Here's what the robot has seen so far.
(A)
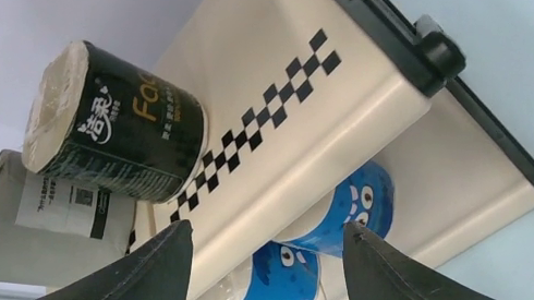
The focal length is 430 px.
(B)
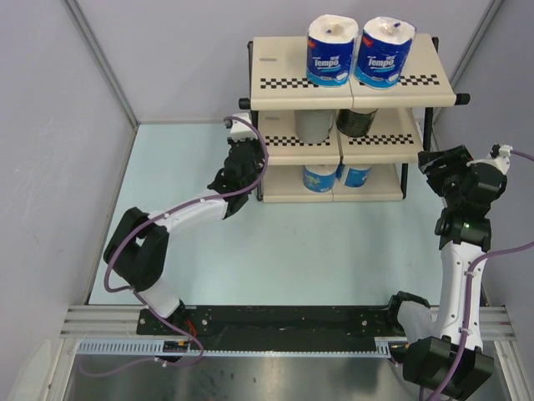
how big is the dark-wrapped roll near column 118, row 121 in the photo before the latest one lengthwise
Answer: Somewhere around 0.127 metres.
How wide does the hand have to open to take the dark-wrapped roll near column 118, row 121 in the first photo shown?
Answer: I'd estimate 0.090 metres.
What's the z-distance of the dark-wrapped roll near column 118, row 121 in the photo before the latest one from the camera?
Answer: 0.280 metres, roughly.
